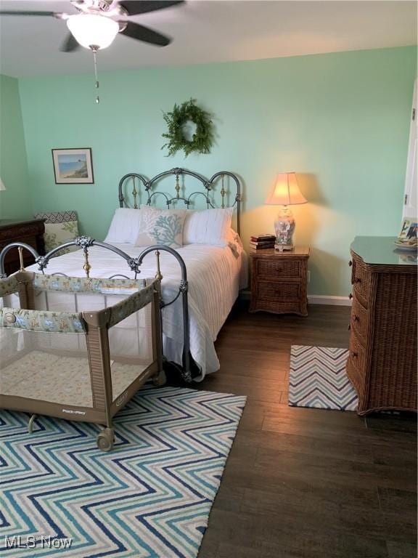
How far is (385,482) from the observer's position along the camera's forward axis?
176 centimetres

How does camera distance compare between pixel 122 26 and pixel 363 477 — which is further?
pixel 122 26

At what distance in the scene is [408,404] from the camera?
86.0 inches

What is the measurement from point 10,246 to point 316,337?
2.47 metres

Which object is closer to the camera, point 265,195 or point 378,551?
point 378,551

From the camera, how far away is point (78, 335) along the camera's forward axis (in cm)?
200

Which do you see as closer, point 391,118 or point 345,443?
point 345,443

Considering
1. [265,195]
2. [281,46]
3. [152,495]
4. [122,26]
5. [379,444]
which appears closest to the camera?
[152,495]

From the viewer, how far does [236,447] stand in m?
2.01

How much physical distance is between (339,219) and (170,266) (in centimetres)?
200

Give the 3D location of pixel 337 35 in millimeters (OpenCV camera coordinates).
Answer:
(1025, -1948, 3172)

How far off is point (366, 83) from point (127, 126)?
7.99 feet

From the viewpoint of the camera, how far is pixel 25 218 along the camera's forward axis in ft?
15.4

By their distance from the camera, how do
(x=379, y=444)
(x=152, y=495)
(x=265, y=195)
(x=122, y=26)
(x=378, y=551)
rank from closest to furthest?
(x=378, y=551), (x=152, y=495), (x=379, y=444), (x=122, y=26), (x=265, y=195)

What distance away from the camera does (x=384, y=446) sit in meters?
1.99

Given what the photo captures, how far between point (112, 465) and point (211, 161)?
316 cm

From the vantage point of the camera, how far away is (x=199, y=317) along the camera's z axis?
2.60 m

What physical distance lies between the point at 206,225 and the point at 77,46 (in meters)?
1.78

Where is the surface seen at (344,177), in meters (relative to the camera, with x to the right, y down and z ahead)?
(1.33, -1.00, 3.90)

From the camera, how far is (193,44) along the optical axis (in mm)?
3332

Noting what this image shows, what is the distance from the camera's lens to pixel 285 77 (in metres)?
3.82

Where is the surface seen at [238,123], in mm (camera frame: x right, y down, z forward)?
(299, -1576, 4031)

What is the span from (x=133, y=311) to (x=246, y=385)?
0.96 meters
